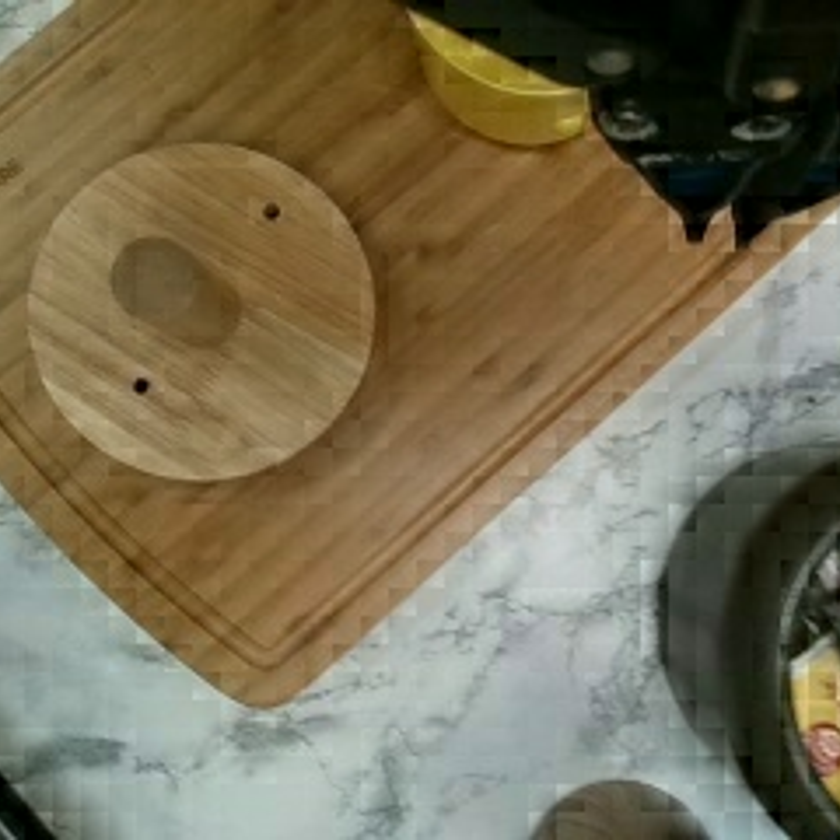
The true width of the round wooden lid at <201, 288> is 5.6 inches.
The depth of the round wooden lid at <201, 288> is 15.5 inches.
